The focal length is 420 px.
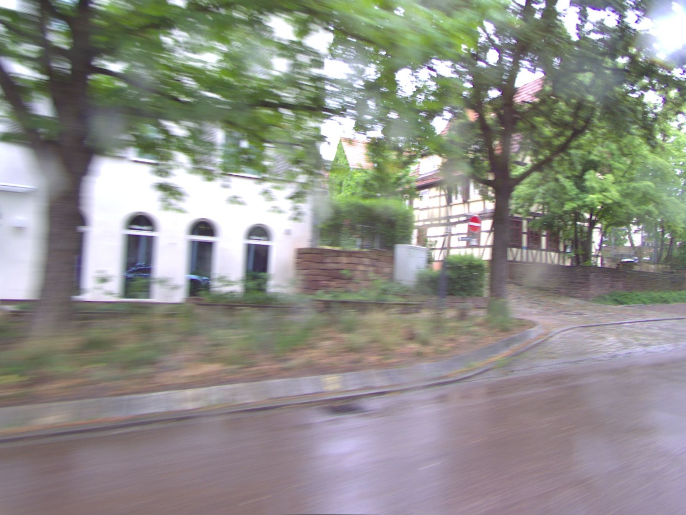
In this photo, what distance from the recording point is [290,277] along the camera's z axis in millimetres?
11838

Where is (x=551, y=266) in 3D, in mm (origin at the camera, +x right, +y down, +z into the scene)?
(9420, 397, 19392)

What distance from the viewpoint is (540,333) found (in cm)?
934

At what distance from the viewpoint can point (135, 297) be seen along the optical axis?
1190cm

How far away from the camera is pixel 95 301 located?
982cm

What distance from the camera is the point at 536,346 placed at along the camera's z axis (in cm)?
820

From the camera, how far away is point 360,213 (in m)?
14.7

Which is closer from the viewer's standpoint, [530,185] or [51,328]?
[51,328]

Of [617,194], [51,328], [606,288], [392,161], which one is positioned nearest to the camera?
[51,328]

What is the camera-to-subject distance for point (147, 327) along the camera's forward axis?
6476mm

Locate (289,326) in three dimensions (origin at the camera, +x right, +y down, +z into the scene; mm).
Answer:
(-767, 950, 6032)

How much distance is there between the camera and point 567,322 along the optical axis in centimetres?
1124

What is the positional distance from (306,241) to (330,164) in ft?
18.8

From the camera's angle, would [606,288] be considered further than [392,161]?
Yes

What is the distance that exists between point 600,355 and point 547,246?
57.1ft

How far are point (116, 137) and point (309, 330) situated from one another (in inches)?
161

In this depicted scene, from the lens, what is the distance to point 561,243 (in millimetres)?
23969

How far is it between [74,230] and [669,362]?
9527 mm

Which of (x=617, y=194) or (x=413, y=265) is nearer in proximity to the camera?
(x=413, y=265)

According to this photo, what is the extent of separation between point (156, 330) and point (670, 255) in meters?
33.4

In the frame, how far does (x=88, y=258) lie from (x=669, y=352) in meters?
13.4

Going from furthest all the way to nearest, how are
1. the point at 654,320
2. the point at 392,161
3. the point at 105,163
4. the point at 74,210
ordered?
the point at 654,320, the point at 105,163, the point at 392,161, the point at 74,210

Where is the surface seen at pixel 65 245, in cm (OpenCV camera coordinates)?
(-391, -16, 584)
